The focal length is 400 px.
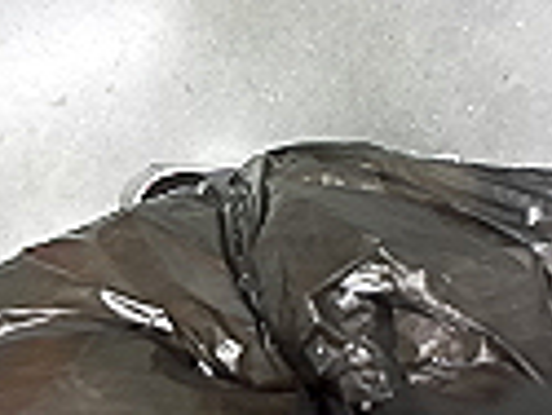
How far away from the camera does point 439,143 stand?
2.845 feet

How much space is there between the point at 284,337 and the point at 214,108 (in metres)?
0.663

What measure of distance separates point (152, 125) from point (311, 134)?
29.7cm

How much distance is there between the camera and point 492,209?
0.453 feet

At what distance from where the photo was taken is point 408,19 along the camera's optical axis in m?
0.852

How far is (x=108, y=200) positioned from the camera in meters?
0.685

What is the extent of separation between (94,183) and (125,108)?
0.140 m

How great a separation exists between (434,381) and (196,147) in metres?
0.657

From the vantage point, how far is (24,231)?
0.655m

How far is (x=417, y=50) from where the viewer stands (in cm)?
85.7

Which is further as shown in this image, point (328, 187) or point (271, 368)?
point (328, 187)

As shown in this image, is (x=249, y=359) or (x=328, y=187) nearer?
(x=249, y=359)

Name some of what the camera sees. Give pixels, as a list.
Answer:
- bag [381,209]

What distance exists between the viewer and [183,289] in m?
0.128

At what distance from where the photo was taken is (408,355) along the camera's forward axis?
4.58 inches

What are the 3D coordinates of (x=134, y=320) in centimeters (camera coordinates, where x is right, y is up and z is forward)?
(-4.3, -3.5, 12.3)

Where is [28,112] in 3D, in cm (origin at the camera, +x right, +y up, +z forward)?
(-40.5, 15.6, 65.9)

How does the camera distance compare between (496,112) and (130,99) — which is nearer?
(130,99)
